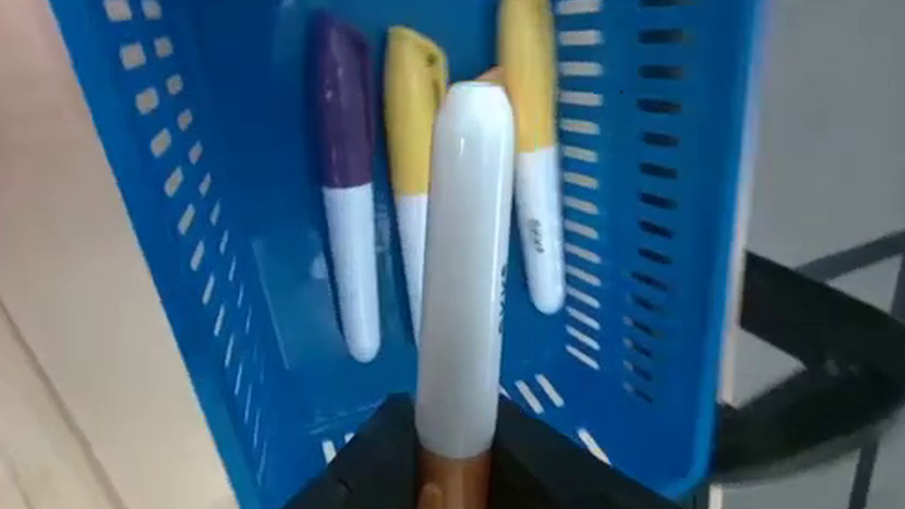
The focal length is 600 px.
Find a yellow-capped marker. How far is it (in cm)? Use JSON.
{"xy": [417, 67], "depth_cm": 13.6}
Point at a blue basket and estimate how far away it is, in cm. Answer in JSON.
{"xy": [185, 43], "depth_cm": 12.8}
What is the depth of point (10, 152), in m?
0.130
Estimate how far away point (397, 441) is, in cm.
8.4
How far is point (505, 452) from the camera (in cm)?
8.4
